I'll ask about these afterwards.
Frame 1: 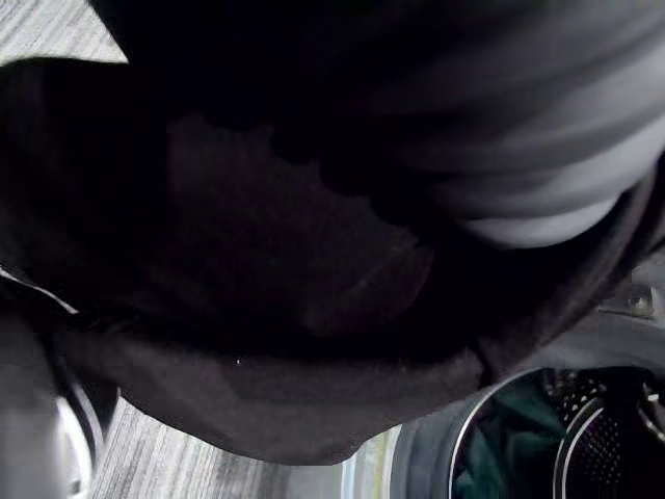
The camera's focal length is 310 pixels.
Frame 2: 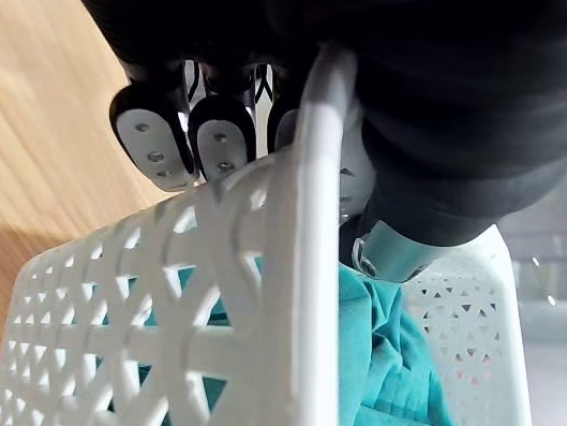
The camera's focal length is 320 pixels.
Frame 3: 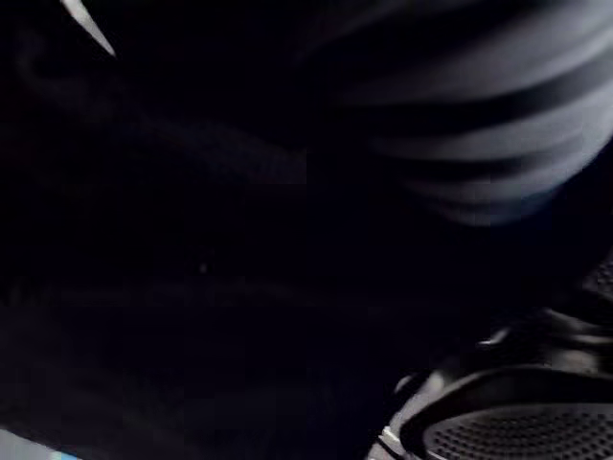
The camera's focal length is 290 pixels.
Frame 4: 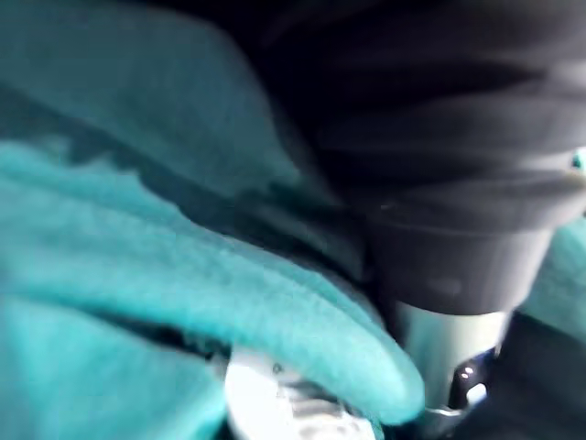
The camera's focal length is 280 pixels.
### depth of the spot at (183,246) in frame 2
approx. 8.2 centimetres

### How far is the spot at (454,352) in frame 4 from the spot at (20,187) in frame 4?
approx. 21.3 centimetres

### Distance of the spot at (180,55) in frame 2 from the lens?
approx. 8.0 centimetres

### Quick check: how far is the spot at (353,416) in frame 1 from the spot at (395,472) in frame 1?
approx. 37.5 centimetres

